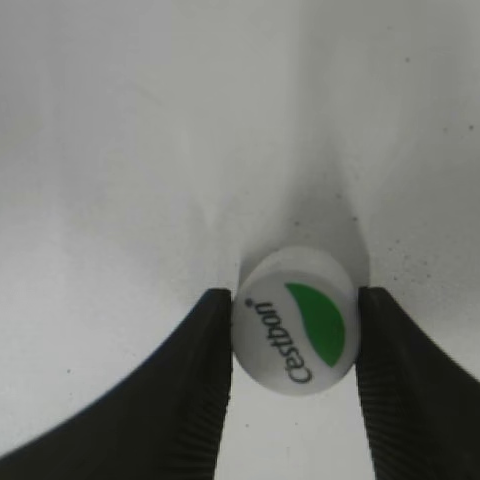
Is the breadth of the white cap smaller than 7 centimeters? True or false?
=> true
